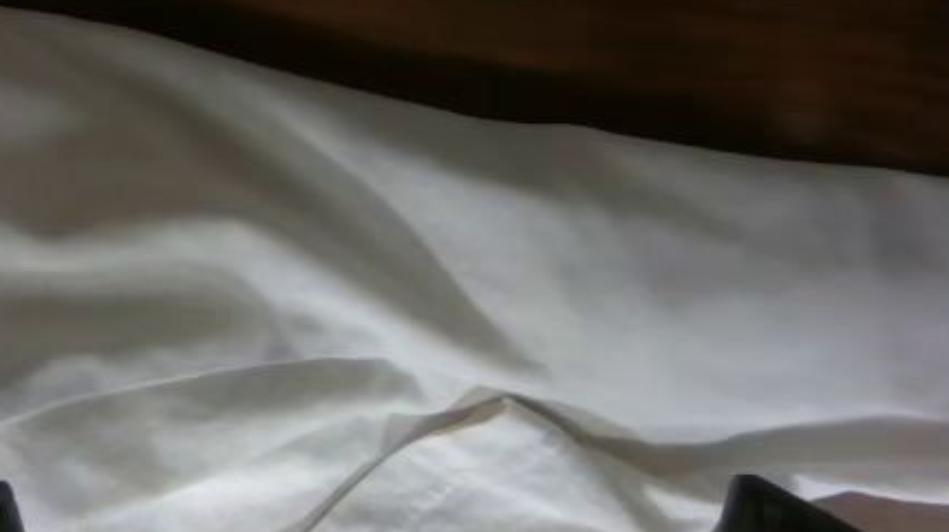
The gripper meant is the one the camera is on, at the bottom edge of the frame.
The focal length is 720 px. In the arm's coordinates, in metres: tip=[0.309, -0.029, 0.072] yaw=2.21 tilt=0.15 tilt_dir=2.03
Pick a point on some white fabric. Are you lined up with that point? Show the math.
White fabric: at (367, 352)
Spot straight below the gripper: (330, 287)
Offset right in the image ≈ 0.008 m
Offset up in the image ≈ -0.018 m
Image right, in the arm's axes = (cos(yaw), sin(yaw)) = (cos(2.21), sin(2.21)) = (-0.597, 0.803)
Image up, in the arm's axes = (-sin(yaw), cos(yaw)) = (-0.803, -0.597)
Move = offset right × image right + offset up × image up = 0.008 × (-0.597, 0.803) + (-0.018) × (-0.803, -0.597) = (0.010, 0.017) m
Goal = tip + move = (0.309, -0.029) + (0.010, 0.017) = (0.319, -0.012) m
Distance to move = √(0.010² + 0.017²) = 0.01972 m
Lined up (within 0.02 m)? 0.01972 < 0.02, so yes
